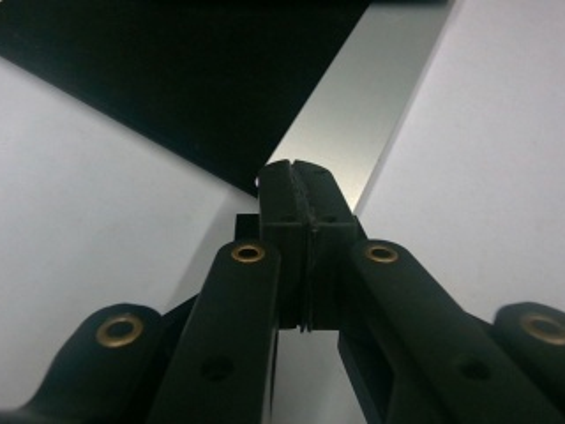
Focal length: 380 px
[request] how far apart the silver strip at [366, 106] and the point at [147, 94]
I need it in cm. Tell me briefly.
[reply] Going straight from the silver strip at [366, 106] to the point at [147, 94] covers 7.3 cm.
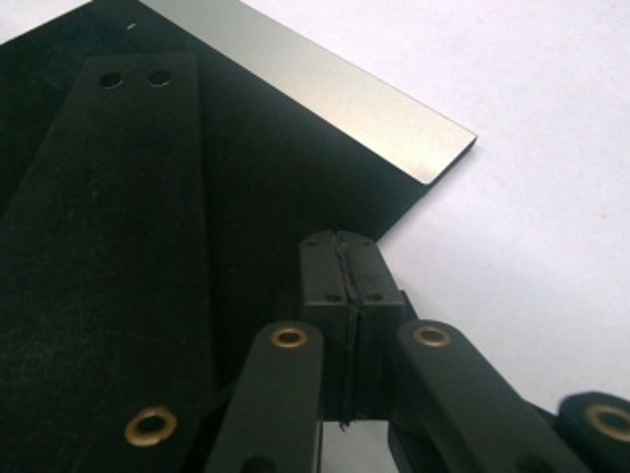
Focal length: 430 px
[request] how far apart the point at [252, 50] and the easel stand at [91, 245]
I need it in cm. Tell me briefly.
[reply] Going straight from the point at [252, 50] to the easel stand at [91, 245] covers 10.5 cm.
